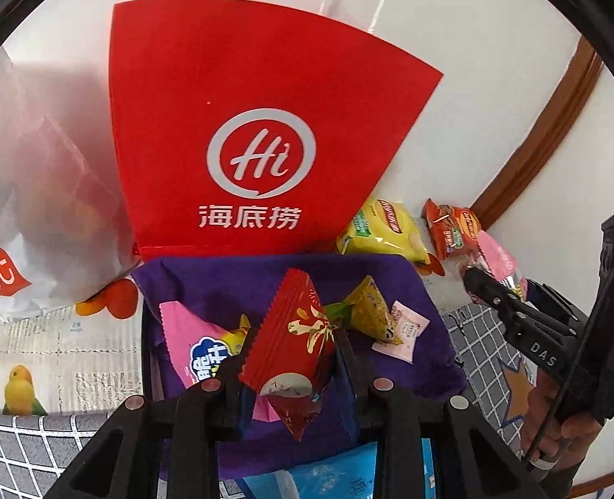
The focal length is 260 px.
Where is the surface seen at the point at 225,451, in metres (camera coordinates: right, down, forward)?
(-0.065, 0.164, 0.155)

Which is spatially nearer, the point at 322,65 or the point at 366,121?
the point at 322,65

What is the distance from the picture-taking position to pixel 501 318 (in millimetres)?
139

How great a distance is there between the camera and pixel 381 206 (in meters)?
0.392

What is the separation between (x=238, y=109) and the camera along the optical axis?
14.9 centimetres

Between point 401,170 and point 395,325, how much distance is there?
25.2 cm

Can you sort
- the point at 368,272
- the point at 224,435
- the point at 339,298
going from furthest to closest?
1. the point at 368,272
2. the point at 339,298
3. the point at 224,435

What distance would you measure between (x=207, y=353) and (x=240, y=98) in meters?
0.174

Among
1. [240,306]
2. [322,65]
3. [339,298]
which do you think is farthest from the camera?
[339,298]

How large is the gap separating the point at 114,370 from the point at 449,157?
0.571 m

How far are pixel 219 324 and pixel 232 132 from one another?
180 millimetres

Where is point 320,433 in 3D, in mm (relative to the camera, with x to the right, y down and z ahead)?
(14, 167, 191)

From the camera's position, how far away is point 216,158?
0.574 feet

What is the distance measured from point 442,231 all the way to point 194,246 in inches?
17.01

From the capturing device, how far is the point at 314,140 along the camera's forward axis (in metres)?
0.185

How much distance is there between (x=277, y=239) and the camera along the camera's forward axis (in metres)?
0.266

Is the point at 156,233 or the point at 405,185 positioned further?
the point at 405,185

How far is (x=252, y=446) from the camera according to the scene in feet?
0.546

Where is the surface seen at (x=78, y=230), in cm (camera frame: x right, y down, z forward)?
(-19.5, -2.2, 15.6)

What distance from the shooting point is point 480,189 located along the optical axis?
511 millimetres

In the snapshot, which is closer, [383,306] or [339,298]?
[383,306]

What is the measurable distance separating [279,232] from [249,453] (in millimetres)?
208

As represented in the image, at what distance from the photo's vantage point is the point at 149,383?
0.162 m
